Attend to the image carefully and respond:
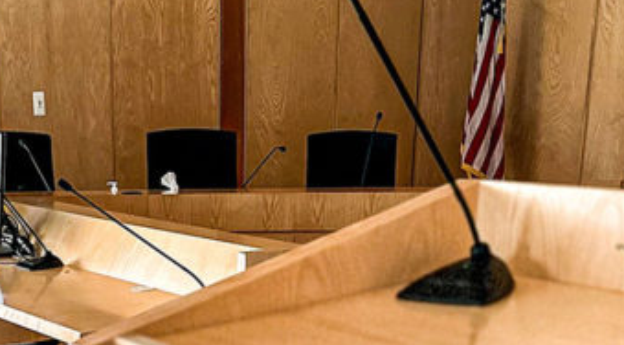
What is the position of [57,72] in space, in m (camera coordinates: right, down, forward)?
(-1.41, -0.55, 4.20)

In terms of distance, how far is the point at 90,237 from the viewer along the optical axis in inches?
97.9

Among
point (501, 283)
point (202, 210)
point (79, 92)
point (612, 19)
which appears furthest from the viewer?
point (612, 19)

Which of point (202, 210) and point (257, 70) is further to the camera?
point (257, 70)

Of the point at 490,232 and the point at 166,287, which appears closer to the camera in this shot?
the point at 490,232

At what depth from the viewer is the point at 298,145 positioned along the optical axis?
5.17 m

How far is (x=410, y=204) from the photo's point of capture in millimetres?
909

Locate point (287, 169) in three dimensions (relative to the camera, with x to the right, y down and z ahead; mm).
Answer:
(-170, -20, 5168)

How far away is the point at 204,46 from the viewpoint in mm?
4718

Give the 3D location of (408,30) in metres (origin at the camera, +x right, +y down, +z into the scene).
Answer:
(0.65, -0.98, 5.51)

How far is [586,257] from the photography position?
0.89 m

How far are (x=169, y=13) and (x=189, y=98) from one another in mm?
526

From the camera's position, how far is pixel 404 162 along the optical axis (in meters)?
5.67

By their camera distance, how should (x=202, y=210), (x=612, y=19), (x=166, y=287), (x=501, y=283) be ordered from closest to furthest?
(x=501, y=283), (x=166, y=287), (x=202, y=210), (x=612, y=19)

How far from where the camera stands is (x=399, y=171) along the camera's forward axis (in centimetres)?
564

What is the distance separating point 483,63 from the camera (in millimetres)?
5335

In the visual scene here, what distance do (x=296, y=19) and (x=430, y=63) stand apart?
3.75ft

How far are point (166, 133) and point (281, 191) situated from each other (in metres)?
0.96

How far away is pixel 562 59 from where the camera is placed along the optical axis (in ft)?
18.1

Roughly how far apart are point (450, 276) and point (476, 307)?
46 mm

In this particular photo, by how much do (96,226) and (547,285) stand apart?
184cm

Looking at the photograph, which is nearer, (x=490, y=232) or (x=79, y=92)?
(x=490, y=232)

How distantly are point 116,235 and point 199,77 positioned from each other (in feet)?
8.07
